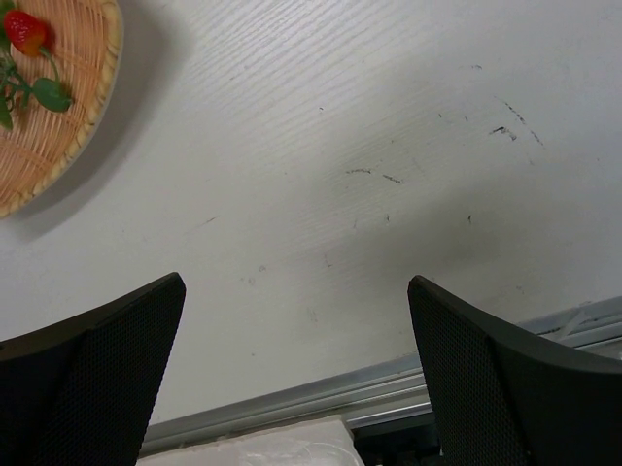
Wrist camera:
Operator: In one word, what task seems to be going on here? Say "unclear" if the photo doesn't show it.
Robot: Unclear
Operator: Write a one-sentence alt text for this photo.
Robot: An open black gripper hangs over a scuffed pale tabletop, with part of a woven basket in the top left corner.
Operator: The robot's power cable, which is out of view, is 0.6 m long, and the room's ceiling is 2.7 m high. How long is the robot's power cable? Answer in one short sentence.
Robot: The robot's power cable is 0.6 m long.
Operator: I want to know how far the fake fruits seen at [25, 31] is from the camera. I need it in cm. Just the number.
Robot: 23.7
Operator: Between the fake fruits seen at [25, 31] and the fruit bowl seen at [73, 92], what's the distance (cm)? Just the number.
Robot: 4.1
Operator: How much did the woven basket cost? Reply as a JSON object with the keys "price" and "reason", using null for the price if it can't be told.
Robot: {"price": null, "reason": "The photo doesn't show what the basket cost."}
